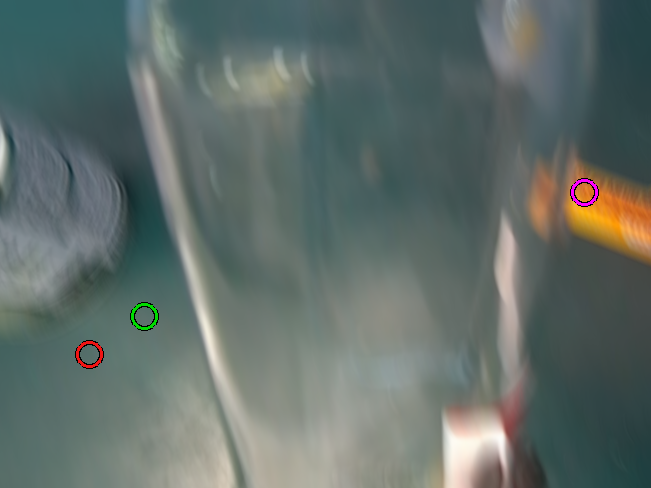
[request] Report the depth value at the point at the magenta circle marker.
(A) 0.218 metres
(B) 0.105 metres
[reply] A
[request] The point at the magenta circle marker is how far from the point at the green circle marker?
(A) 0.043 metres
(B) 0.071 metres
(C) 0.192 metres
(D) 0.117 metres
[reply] C
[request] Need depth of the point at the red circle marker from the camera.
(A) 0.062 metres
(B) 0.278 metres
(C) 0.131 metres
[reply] B
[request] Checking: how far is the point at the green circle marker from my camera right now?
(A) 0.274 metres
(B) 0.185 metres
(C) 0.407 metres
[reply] A
